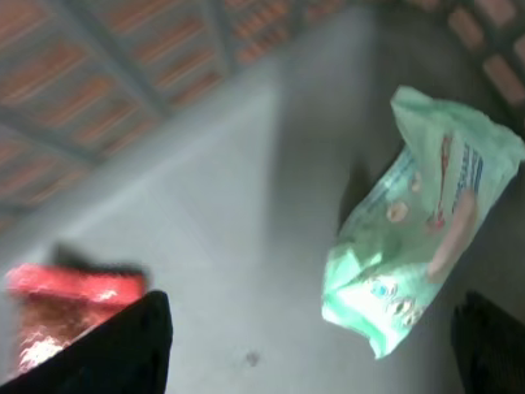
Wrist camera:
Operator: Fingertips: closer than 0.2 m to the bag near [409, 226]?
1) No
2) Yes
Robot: 2
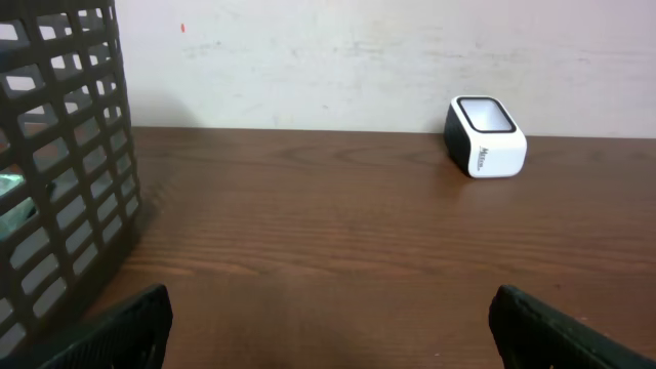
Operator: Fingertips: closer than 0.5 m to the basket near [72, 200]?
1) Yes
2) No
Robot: 1
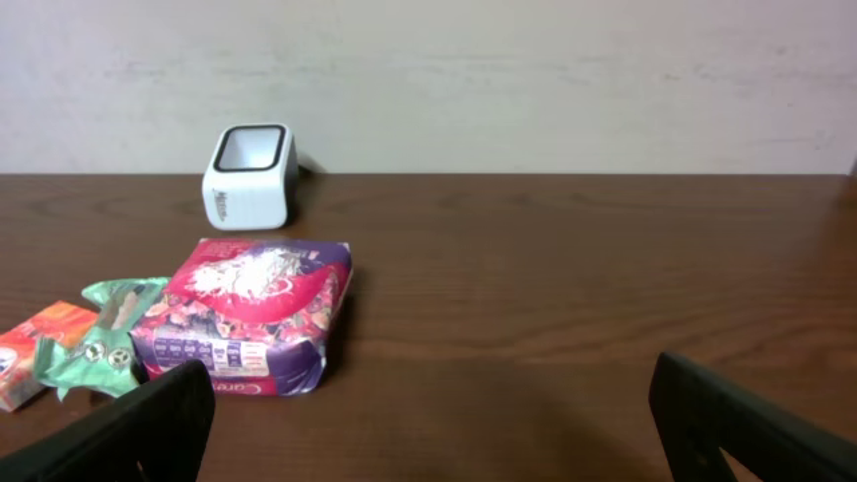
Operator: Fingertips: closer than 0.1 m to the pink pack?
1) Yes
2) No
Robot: 2
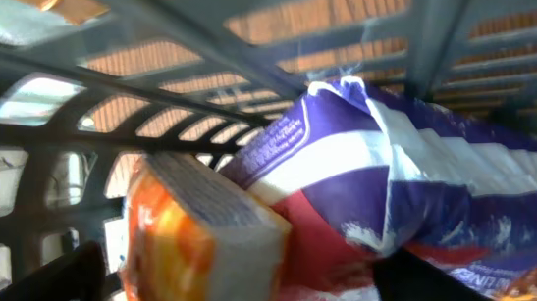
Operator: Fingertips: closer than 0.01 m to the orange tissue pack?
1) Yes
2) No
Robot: 2
